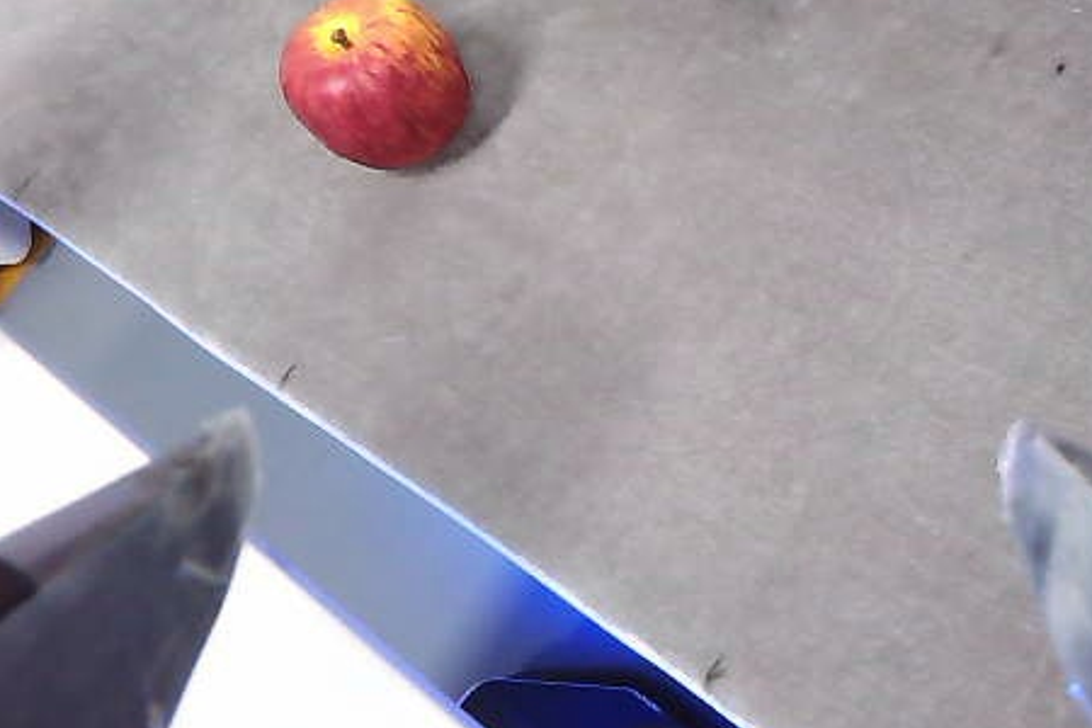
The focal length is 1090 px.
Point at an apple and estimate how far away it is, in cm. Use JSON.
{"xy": [372, 76], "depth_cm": 43.8}
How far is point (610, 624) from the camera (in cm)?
36.6
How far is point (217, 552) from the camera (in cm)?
11.7
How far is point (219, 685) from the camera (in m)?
0.398
